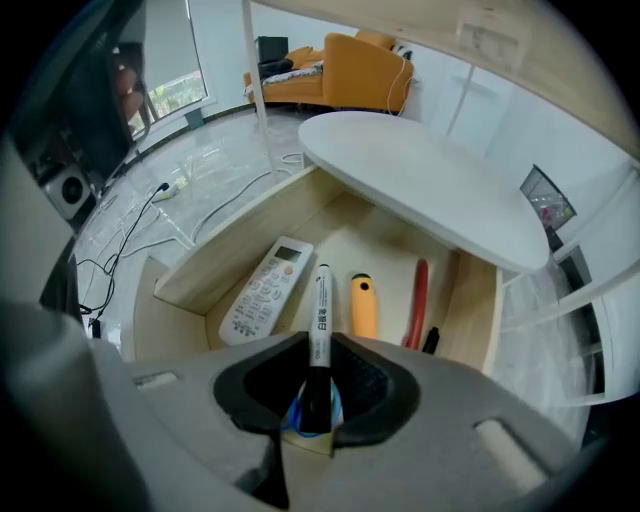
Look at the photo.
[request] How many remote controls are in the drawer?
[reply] Just one
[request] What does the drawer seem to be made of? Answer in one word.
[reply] Wood
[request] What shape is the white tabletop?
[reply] Rounded, like an oval
[request] Tell me the distance between the remote control at (266, 290) and the wooden drawer at (190, 276).
[reply] approx. 0.073 metres
